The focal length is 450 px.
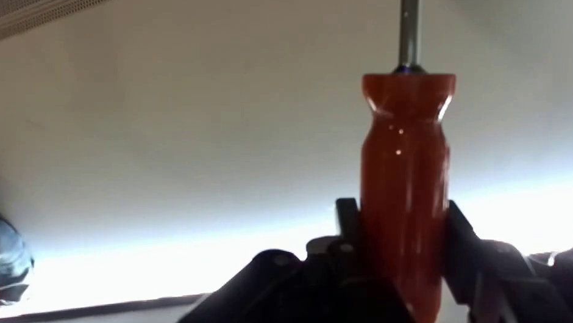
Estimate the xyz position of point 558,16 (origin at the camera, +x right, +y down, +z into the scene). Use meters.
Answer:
(0.239, -0.128, 0.381)

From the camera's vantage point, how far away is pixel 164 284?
2.109 feet

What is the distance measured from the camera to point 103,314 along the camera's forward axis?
2.263ft

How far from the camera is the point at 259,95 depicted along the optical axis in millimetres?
480

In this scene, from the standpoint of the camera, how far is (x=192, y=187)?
0.556 m

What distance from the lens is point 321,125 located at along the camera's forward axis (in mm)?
478

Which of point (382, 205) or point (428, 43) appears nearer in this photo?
point (382, 205)

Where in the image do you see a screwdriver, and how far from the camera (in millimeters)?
(406,151), 137 millimeters

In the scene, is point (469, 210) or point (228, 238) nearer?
point (469, 210)

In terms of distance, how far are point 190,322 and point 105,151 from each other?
1.675ft

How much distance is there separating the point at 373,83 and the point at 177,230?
494mm

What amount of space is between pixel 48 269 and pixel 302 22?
53.1cm

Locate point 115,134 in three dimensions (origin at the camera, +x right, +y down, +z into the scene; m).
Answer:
(-0.201, -0.032, 0.548)

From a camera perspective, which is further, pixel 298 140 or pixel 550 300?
pixel 298 140

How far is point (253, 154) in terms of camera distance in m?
0.514

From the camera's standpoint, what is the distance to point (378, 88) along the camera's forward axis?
141 millimetres

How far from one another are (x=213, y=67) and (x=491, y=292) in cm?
41.6

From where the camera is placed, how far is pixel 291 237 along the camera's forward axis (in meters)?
0.551
